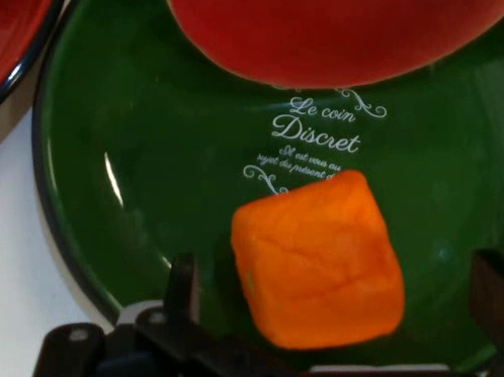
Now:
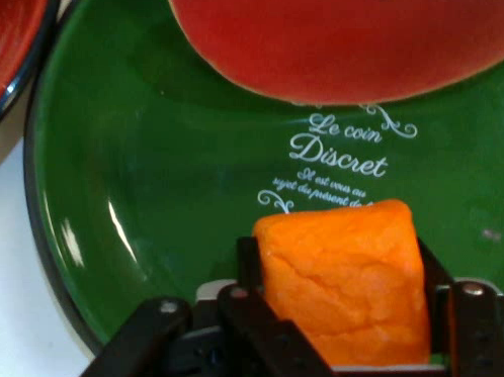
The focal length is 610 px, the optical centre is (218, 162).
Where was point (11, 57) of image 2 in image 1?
[23, 39]
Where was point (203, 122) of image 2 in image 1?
[194, 105]
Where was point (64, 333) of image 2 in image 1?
[63, 289]
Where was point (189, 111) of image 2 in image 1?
[182, 95]
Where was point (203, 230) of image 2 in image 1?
[192, 201]
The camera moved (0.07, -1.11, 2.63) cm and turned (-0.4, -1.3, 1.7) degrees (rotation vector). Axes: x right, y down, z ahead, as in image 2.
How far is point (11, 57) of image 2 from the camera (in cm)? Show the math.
Match in image 1: (23, 39)
Lens distortion: small
Without the rotation = (23, 39) rotated by (0.4, 1.3, -1.7) degrees = (34, 41)
Shift in x = 34 - 11 = 23 px
Pixels from centre = 34 - 218 = -184 px
Depth = (focal length * move right - pixels from centre * move ahead) / shift = (610 * 0.07 - (-184) * 2.63) / 23 = (42.7 - (-483.92)) / 23 = 526.62 / 23 = 22.9 cm
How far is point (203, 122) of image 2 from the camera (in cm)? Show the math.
Match in image 1: (194, 105)
Lens distortion: small
Without the rotation = (194, 105) rotated by (0.4, 1.3, -1.7) degrees = (206, 101)
Shift in y = 101 - 122 = -21 px
Pixels from centre = 101 - 162 = -61 px
Depth = (focal length * move down - pixels from centre * move ahead) / shift = (610 * (-1.11) - (-61) * 2.63) / (-21) = (-677.1 - (-160.43)) / (-21) = -516.67 / (-21) = 24.6 cm
